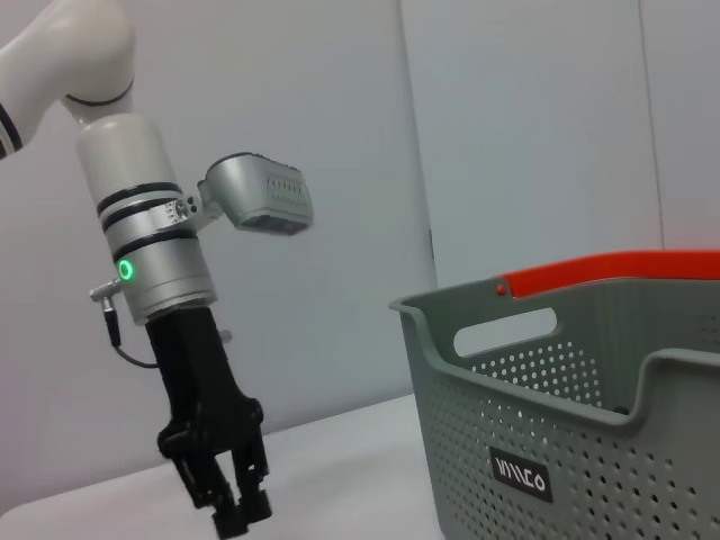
At what distance from the camera does the spot at [205, 478] appear? In inches, please. Return JSON.
Answer:
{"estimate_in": 19.2}
How much farther off is the spot at [53, 190] than the spot at [470, 448]? In inches, please. Return JSON.
Answer:
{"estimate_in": 14.5}
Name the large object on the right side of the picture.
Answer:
It is a grey-green plastic basket with small holes in its sides.
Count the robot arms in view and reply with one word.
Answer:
One
Is the spot at [577, 476] located more distant from the camera compared to the spot at [169, 73]? Return JSON.
Answer:
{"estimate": false}
Which has the larger distance to the camera, the bin near [563, 417] or the spot at [83, 37]? Return JSON.
Answer:
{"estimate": "spot at [83, 37]"}
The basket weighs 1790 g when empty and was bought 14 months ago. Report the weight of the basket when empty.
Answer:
The basket weighs 1790 g when empty.
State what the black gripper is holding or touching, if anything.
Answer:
The gripper does not appear to be holding anything.
